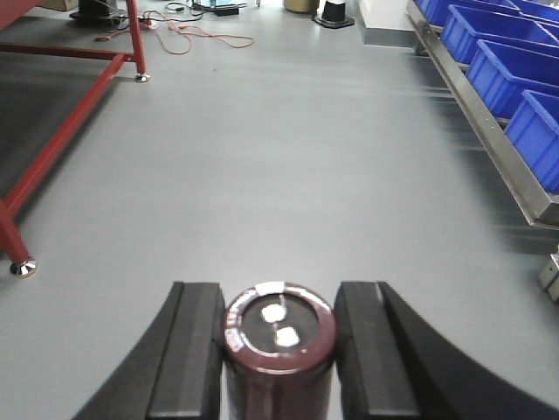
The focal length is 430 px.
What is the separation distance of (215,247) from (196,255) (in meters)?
0.074

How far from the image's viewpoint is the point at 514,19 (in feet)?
6.842

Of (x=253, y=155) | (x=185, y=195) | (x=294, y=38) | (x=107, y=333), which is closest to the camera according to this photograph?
(x=107, y=333)

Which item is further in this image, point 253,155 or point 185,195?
point 253,155

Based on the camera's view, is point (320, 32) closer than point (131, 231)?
No

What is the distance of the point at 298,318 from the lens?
0.119 metres

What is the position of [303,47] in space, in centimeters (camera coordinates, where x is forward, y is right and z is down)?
(276.9, 14.9, -94.9)

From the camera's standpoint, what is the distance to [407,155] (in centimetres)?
198.5

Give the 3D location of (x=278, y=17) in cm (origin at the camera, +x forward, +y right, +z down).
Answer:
(312.7, -1.6, -129.1)

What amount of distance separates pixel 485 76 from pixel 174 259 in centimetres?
135.6

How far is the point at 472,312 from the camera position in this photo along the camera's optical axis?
138.2cm

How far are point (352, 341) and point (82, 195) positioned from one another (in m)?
1.747

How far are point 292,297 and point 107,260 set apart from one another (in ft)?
4.808

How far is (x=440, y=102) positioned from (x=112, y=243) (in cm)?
181.1

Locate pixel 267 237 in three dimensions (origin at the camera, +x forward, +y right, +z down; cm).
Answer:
(156.7, -4.6, 15.4)

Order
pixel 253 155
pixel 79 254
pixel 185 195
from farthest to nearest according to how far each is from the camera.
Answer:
pixel 253 155, pixel 185 195, pixel 79 254

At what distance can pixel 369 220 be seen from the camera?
1661 millimetres

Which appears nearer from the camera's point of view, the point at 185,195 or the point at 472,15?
the point at 185,195

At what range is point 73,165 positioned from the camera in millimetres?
1798

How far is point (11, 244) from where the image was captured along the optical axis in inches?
51.92

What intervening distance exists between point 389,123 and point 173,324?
2178 millimetres

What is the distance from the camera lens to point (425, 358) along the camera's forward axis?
9.1 cm

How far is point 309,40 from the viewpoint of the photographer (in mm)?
2852
